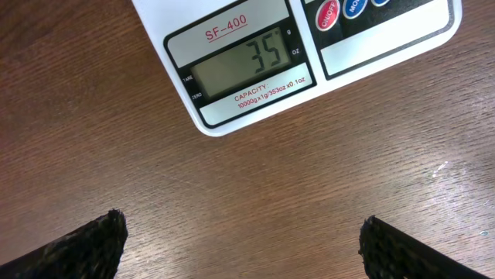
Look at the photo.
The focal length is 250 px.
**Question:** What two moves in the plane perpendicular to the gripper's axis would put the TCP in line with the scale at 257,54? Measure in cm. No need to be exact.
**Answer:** 1cm right, then 5cm up

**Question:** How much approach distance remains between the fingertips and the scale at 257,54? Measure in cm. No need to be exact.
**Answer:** about 7cm

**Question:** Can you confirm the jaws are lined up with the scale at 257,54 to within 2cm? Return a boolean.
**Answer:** false

